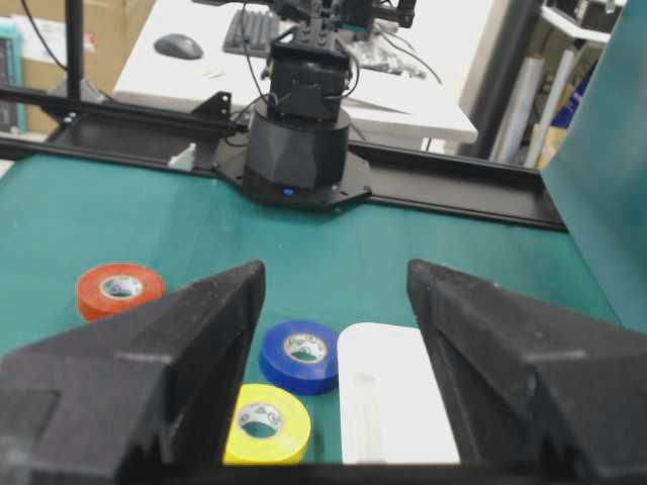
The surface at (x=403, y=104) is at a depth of 115.6 cm.
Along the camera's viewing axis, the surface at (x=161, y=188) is 76.1 cm out.
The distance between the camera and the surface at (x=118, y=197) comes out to 72.6 cm.
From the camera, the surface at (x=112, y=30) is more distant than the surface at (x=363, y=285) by 141.8 cm.
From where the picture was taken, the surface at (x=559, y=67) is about 221.3 cm away.
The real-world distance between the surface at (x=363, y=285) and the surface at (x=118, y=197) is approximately 28.8 cm.
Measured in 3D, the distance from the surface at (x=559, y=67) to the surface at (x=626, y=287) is 172.5 cm.
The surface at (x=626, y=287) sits 69.5 cm from the camera.
